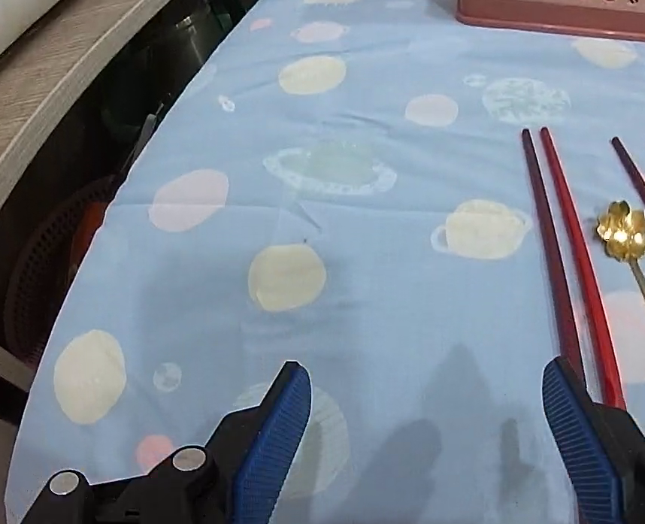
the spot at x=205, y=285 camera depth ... 0.215m
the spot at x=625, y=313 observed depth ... 0.159m
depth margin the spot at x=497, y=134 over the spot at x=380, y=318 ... 0.043m
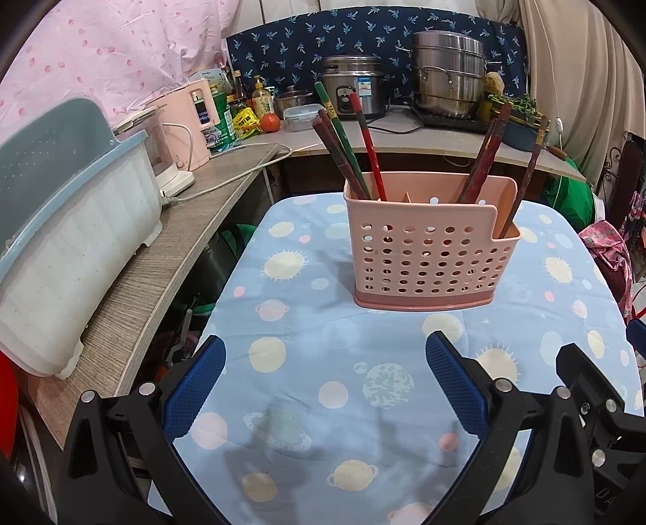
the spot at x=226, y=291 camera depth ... 0.353m
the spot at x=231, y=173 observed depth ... 0.514m
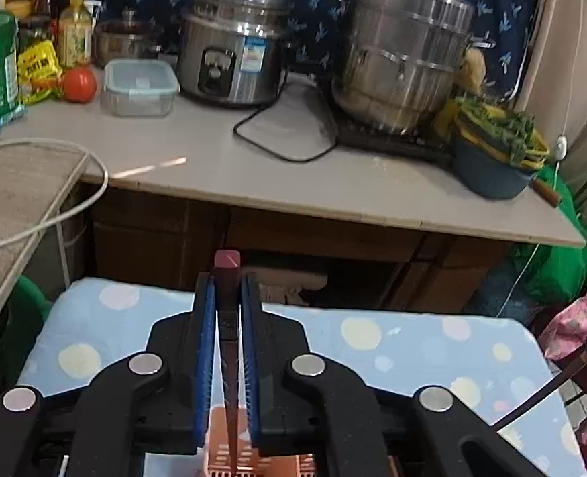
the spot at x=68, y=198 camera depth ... 0.512m
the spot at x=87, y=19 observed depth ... 0.787m
